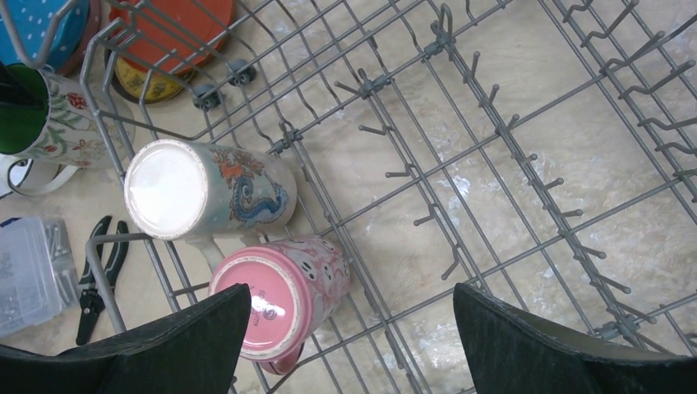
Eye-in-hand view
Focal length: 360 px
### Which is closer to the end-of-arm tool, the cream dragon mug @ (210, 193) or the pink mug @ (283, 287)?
the pink mug

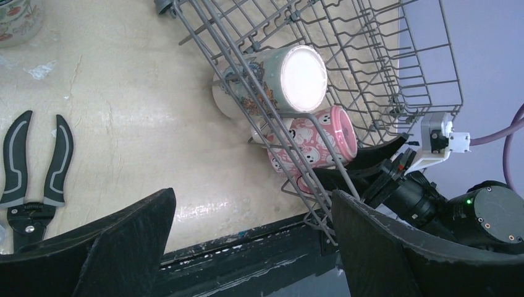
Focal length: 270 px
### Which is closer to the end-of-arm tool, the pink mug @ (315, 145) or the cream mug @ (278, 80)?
the cream mug

